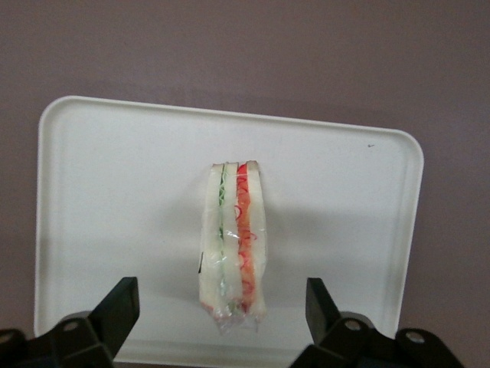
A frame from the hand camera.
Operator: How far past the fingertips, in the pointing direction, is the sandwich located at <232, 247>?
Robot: 2.8 inches
